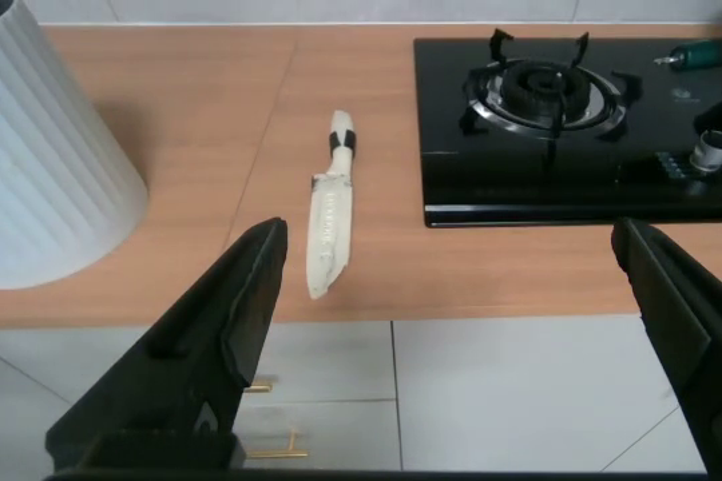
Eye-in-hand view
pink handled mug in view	no
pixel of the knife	x=329, y=219
